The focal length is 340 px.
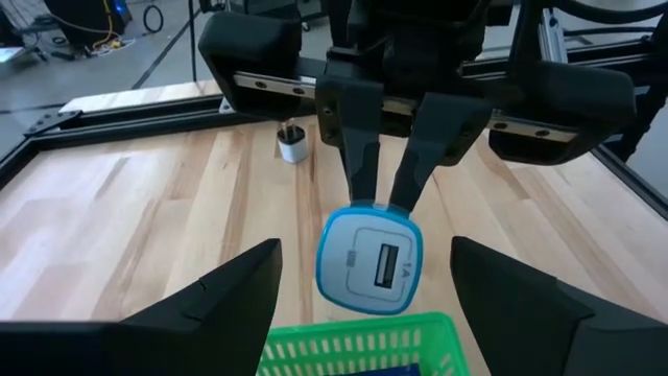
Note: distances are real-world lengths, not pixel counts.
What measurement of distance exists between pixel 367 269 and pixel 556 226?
28.6cm

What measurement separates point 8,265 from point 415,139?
42.0 cm

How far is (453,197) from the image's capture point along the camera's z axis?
1.126ft

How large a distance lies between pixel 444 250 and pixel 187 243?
0.245 m

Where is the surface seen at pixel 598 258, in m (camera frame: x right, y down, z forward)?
(0.215, 0.055, 0.275)

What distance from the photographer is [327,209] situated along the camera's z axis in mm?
350

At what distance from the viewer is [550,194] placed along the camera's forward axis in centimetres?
33.3

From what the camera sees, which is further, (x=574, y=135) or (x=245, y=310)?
(x=574, y=135)

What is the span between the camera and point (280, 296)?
28.0 cm

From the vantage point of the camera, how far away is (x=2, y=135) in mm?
2452

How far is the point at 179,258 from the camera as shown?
321mm

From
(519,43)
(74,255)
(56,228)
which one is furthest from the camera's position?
(519,43)

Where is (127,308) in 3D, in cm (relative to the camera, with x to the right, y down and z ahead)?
(-17.8, 10.0, 28.6)

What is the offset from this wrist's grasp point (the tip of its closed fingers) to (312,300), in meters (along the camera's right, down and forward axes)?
(-0.030, 0.070, 0.165)

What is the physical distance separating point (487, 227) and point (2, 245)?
49.8 cm

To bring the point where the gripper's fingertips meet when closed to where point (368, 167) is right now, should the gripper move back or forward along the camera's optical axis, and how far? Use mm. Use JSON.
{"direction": "forward", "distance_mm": 36}

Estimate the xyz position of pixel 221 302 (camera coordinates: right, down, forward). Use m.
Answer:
(-0.022, 0.022, 0.065)

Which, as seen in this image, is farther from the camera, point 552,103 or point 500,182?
point 500,182

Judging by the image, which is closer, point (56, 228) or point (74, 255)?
point (74, 255)

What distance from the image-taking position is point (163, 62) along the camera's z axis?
3221 millimetres

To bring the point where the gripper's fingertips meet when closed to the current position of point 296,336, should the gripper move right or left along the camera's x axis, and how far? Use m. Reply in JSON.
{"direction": "left", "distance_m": 0.034}

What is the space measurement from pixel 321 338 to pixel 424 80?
154mm

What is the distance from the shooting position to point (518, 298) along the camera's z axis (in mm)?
72

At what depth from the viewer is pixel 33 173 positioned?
1.487 feet

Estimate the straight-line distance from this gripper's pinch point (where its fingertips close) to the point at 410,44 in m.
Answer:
0.095

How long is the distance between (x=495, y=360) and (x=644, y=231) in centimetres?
30.8

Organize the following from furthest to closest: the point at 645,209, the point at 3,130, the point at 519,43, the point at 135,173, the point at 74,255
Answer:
the point at 3,130 → the point at 519,43 → the point at 135,173 → the point at 74,255 → the point at 645,209
